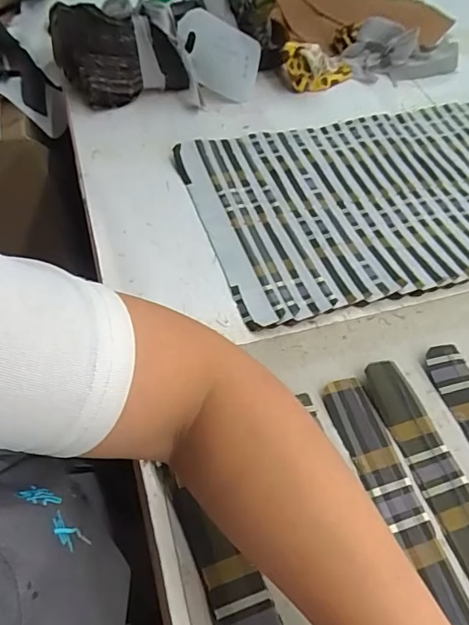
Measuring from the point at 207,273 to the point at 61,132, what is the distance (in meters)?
0.337

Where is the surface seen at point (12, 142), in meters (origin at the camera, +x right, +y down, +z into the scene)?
(-0.274, -0.209, 0.608)

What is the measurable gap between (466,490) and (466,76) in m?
0.542

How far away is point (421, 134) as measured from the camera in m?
0.562

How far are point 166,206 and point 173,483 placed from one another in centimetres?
28.9

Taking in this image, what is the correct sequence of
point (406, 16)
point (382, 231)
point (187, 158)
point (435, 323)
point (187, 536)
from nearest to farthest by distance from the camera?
point (187, 536) < point (435, 323) < point (382, 231) < point (187, 158) < point (406, 16)

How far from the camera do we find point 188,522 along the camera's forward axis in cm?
31.8

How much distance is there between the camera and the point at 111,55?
22.34 inches

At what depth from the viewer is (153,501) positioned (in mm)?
326

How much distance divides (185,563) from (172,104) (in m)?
0.515

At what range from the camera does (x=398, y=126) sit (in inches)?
22.13

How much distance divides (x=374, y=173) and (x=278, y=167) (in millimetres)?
107

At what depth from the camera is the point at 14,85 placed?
63.9cm

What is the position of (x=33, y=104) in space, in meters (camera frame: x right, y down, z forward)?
(-0.263, -0.272, 0.646)

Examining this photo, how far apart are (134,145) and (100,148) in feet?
0.130

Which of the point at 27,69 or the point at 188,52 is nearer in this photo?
the point at 188,52

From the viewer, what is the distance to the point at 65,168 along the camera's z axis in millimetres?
648

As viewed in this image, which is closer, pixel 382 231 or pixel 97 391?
pixel 97 391

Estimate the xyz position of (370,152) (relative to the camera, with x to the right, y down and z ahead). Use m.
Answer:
(0.155, -0.181, 0.544)

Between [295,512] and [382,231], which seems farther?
[382,231]

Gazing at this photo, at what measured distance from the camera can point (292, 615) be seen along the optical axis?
289 mm

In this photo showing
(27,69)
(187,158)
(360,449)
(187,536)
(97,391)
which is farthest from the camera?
(27,69)

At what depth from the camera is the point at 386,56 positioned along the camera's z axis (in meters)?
0.619
